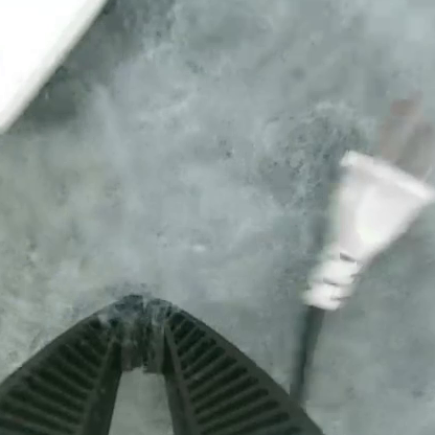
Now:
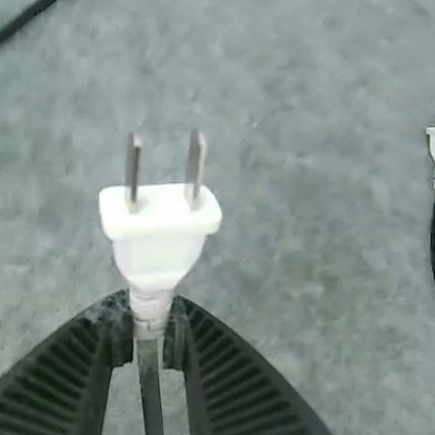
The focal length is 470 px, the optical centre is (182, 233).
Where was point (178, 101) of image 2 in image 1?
out of view
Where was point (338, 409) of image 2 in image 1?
out of view
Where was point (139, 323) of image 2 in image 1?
moved
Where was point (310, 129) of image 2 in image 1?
out of view
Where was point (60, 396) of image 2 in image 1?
on the gripper
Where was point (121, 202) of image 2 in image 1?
moved
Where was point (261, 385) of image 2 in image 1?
on the gripper
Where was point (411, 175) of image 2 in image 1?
out of view
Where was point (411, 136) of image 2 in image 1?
out of view
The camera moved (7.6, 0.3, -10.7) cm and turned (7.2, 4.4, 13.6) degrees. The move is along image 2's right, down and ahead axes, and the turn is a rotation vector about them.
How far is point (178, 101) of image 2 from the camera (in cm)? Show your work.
In image 1: out of view, so can't triangulate
Depth by eye: about 24.4 cm
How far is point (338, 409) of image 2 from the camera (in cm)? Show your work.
In image 1: out of view, so can't triangulate
Depth by eye: about 27.5 cm
